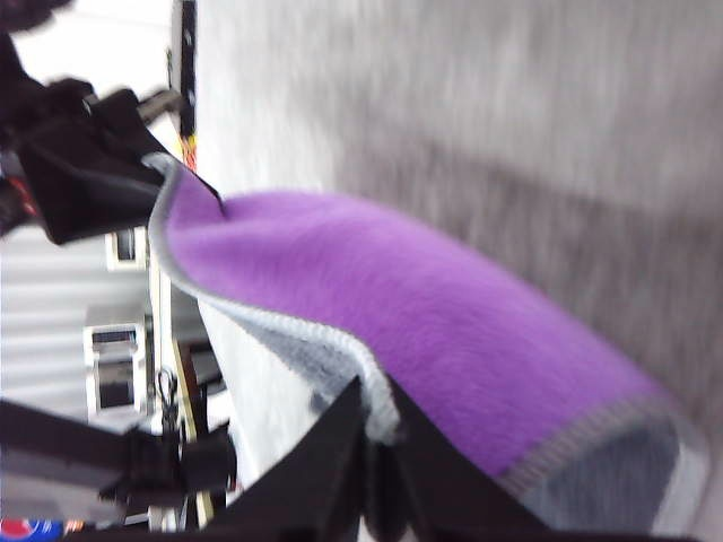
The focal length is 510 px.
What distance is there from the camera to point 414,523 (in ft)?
0.236

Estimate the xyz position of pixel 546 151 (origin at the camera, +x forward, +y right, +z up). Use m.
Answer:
(0.152, 0.052, 0.035)

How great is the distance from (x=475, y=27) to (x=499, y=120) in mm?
38

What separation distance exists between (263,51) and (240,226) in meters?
0.304

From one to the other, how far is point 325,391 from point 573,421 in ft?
0.207

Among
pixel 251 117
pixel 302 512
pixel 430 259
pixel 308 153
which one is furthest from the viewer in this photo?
pixel 251 117

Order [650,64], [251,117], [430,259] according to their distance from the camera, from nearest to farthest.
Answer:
[650,64] < [430,259] < [251,117]

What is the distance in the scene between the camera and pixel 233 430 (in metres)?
0.653

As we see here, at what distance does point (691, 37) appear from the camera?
0.112 m

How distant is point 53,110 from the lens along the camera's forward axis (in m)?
0.281

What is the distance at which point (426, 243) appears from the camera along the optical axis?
0.617 feet

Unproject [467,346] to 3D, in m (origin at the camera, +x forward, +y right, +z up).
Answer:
(0.142, 0.027, -0.021)

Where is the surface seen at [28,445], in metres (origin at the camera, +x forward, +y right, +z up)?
(0.534, -0.357, -0.184)

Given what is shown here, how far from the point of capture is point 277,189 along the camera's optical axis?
42.4 cm

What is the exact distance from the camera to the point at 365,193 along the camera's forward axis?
10.52 inches

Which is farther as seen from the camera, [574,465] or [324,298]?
[324,298]

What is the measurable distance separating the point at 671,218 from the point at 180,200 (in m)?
0.186

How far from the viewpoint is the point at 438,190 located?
0.204 meters

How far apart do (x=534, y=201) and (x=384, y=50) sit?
0.420 feet

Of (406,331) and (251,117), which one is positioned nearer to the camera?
(406,331)

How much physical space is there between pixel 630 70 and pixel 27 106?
289 millimetres

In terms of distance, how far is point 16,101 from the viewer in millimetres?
270

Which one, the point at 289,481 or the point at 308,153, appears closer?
the point at 289,481
